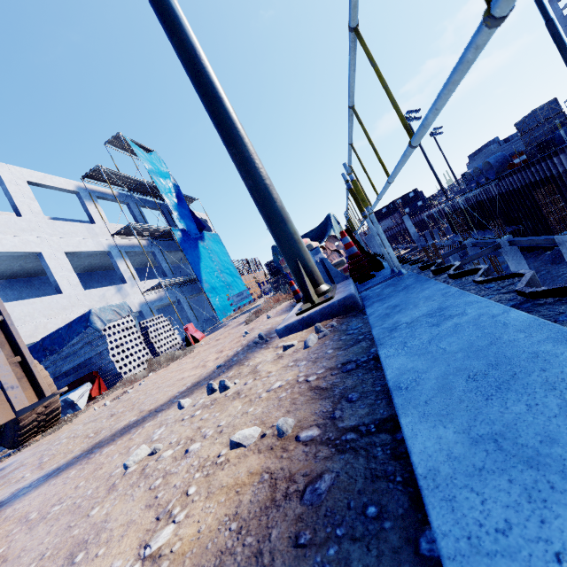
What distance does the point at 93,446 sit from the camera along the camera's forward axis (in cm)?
284

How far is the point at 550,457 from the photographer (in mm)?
571

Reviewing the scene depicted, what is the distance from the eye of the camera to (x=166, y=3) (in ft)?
11.9

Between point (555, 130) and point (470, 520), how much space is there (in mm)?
24588

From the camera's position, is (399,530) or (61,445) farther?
(61,445)

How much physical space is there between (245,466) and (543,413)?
38.5 inches

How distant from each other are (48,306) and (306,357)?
14.5 m

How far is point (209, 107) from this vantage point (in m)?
3.67

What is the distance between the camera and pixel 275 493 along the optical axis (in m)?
0.89

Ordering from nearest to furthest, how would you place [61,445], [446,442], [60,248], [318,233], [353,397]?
[446,442], [353,397], [61,445], [318,233], [60,248]

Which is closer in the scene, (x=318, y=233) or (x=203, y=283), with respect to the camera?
(x=318, y=233)

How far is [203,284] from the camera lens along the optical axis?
21.3 m

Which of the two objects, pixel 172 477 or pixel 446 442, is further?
pixel 172 477

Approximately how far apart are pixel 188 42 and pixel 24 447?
7977 millimetres

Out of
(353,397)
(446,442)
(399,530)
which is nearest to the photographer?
(399,530)

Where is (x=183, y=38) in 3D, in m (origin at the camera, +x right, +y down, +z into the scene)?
(-1.27, -3.13, 3.62)

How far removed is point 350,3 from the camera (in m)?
0.97

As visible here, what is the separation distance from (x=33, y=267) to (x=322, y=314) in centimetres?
1859

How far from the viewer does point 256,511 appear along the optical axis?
2.82 feet

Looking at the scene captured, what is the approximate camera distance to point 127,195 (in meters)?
21.1

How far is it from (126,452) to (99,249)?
17.3 meters

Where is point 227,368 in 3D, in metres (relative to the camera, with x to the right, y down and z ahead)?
(-0.62, 0.94, 3.13)

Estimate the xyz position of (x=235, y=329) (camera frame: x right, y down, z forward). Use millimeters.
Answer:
(-1486, 1404, 8727)
